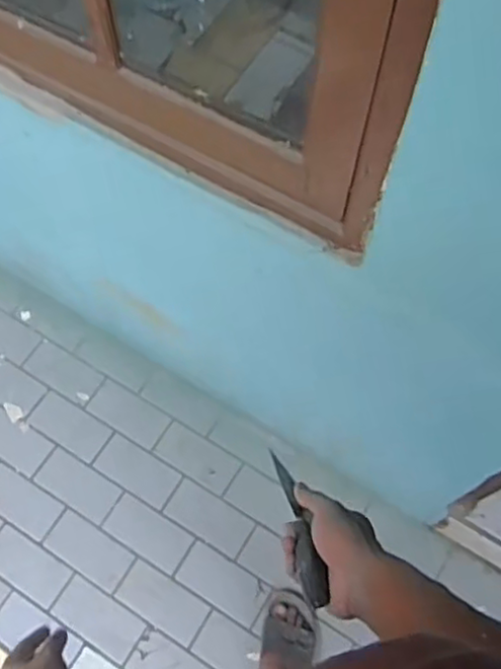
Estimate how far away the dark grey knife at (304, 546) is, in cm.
70.6
